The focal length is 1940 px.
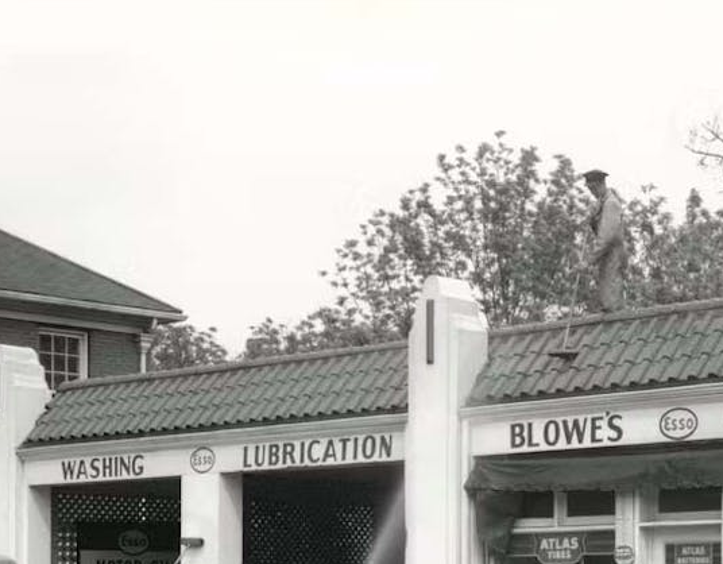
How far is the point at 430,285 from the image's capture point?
18.9m

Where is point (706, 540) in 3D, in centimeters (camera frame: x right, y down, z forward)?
(304, 228, 1691)

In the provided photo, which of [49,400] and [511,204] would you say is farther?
[511,204]

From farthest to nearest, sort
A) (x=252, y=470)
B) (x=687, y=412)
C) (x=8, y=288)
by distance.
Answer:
(x=8, y=288), (x=252, y=470), (x=687, y=412)

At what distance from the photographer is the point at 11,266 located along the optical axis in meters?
33.7

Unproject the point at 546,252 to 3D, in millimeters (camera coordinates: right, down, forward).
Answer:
(4336, -680, 45259)

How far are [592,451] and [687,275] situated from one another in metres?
29.3

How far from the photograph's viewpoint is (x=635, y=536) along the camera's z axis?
17357mm

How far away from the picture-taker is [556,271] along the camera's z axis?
148 feet

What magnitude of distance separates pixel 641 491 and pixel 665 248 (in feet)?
99.6

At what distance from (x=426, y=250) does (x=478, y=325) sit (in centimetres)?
2828

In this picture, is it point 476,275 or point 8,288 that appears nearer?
point 8,288

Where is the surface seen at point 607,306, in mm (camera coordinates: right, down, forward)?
(2533, 255, 19875)

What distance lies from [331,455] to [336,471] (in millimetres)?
854

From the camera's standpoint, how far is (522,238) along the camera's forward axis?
4587 centimetres

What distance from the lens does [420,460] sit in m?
18.8

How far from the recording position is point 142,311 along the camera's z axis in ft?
112

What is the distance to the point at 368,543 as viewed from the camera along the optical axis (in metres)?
24.9

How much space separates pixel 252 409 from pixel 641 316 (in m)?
4.92

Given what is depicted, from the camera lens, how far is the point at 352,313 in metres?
49.3

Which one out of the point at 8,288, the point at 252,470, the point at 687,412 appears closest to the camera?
the point at 687,412

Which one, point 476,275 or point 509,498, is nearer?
point 509,498

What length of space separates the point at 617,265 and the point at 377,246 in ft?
94.6
